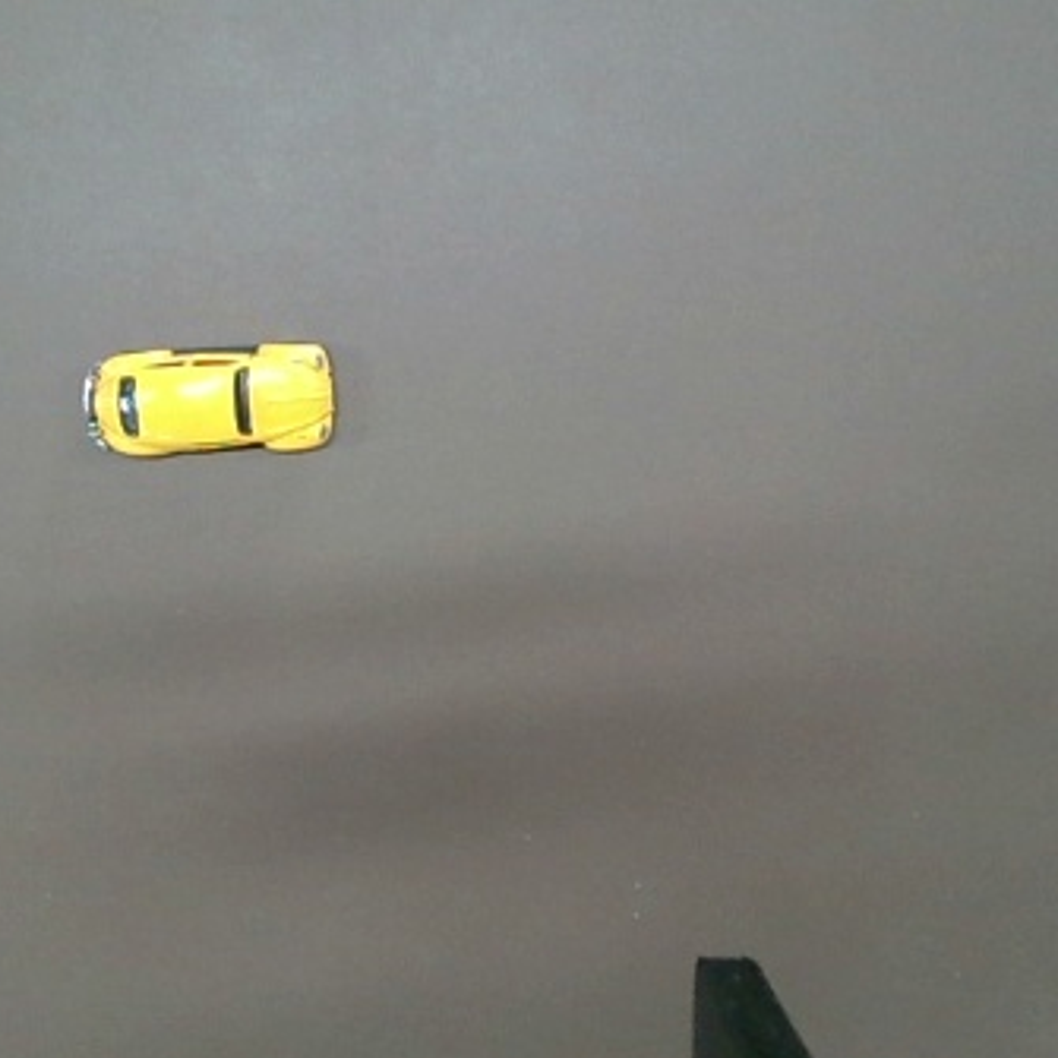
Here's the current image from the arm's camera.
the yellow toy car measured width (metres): 0.045
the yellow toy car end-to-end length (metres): 0.112
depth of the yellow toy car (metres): 0.538
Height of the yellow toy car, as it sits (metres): 0.029
